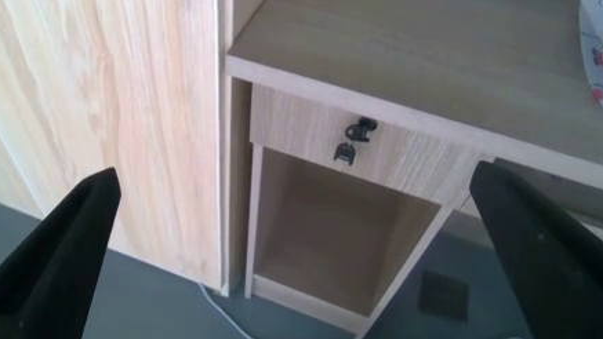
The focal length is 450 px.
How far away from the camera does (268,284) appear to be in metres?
0.92

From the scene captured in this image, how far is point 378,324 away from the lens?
100.4 cm

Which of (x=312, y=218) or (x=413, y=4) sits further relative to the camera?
(x=312, y=218)

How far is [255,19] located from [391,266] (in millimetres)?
513

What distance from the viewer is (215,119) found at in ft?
1.85

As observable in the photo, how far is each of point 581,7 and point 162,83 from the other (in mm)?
468

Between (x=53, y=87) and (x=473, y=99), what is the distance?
1.738 ft

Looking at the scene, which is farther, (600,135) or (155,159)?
(155,159)

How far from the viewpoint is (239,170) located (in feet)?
2.19

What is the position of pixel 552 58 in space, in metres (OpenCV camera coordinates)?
(0.291, -0.129, 0.580)

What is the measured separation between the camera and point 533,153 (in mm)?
487

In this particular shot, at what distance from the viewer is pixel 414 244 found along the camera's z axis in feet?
2.30

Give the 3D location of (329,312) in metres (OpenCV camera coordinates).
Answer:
(0.053, 0.292, 0.928)

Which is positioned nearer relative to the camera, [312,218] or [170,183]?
[170,183]

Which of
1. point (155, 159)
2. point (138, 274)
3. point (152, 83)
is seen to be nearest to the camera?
point (152, 83)

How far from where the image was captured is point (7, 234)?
39.45 inches

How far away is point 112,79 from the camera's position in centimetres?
56.0

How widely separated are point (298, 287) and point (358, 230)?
193 millimetres

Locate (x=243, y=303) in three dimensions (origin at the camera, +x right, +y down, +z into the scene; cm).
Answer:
(-13.0, 29.7, 98.4)

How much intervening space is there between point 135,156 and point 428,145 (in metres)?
0.41

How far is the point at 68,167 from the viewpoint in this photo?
0.73 m

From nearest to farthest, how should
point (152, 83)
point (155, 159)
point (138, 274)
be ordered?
point (152, 83), point (155, 159), point (138, 274)

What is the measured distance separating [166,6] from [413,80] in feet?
0.90
